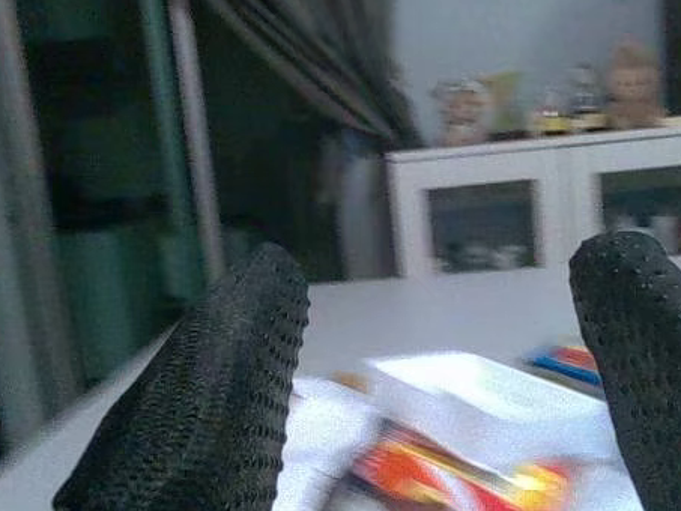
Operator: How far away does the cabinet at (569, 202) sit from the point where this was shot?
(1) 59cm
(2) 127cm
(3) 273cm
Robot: (2)
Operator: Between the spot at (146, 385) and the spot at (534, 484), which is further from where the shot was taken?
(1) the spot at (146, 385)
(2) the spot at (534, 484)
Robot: (2)
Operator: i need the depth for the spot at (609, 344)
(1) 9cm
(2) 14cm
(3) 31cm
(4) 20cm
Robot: (1)
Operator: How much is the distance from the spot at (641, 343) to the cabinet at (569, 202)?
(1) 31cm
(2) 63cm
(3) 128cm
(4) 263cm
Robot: (3)
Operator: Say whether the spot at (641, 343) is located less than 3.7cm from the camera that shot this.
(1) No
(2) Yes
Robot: (1)
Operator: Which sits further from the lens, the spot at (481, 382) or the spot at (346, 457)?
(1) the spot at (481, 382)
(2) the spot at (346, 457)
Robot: (1)
